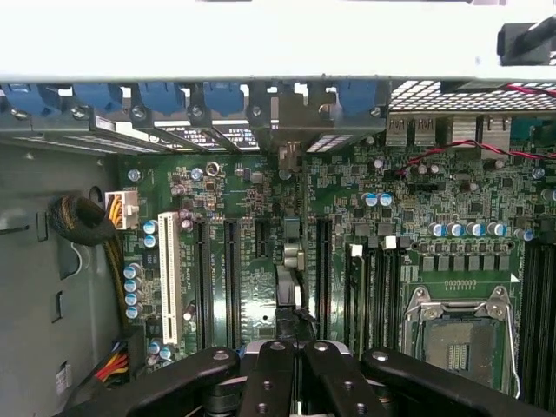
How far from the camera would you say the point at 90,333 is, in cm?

20.4 centimeters

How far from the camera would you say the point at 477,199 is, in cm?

23.0 centimeters

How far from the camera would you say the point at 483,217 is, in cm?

23.1 centimeters

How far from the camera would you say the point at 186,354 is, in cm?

23.7 centimeters

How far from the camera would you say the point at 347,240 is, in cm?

23.2 centimeters

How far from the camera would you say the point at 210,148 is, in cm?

20.6 centimeters

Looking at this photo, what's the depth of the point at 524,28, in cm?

7.6 centimeters

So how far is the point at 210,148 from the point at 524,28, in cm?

16.1 centimeters

